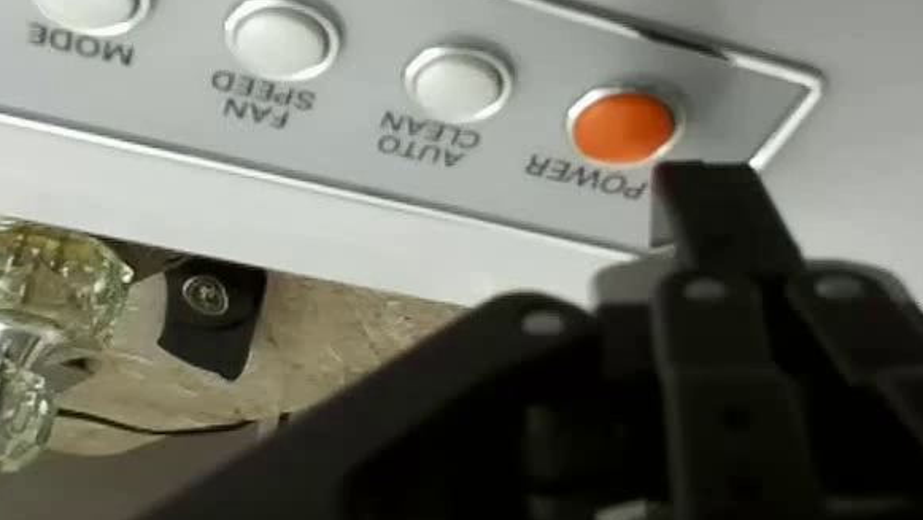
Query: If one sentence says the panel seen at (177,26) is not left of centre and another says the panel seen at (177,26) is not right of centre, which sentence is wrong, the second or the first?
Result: the first
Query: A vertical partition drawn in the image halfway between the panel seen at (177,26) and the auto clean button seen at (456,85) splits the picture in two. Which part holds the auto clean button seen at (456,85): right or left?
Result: right
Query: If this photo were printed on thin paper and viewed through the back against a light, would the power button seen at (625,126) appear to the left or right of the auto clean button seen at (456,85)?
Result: left
